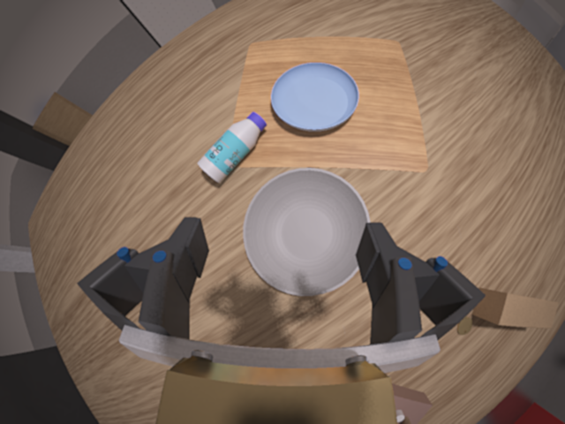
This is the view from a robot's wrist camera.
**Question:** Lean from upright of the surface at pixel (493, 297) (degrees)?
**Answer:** about 0 degrees

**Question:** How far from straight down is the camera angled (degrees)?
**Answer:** about 14 degrees

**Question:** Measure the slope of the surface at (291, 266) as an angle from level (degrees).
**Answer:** about 35 degrees

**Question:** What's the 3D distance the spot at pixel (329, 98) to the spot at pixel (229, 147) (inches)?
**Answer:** about 7 inches

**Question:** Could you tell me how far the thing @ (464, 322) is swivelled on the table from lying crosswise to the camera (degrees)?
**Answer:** about 85 degrees

